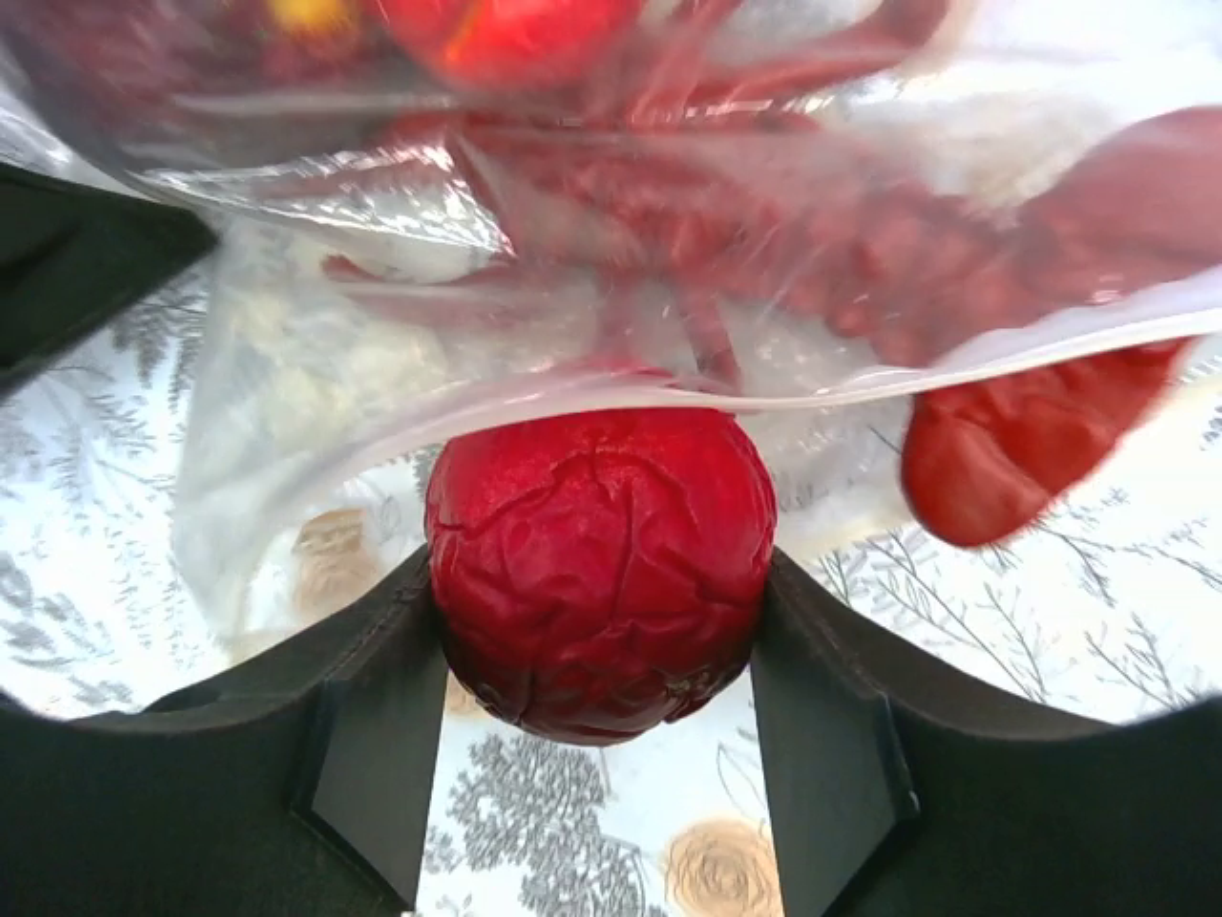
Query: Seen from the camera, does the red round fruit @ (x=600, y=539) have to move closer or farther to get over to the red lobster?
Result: farther
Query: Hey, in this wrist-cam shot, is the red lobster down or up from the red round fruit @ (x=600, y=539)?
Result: up
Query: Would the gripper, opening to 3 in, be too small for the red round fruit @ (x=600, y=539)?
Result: no
